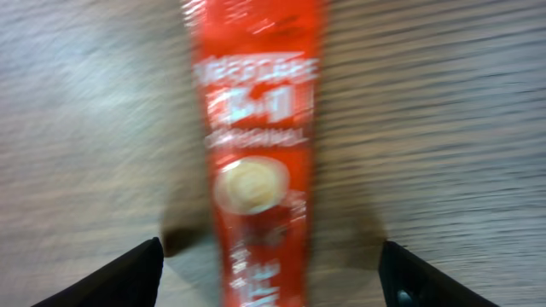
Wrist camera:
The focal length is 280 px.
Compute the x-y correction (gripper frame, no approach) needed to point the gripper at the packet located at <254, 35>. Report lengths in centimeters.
0.4 to the left, then 6.9 up
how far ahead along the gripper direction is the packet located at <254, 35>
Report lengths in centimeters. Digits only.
0.8
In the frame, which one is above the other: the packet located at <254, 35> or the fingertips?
the packet located at <254, 35>
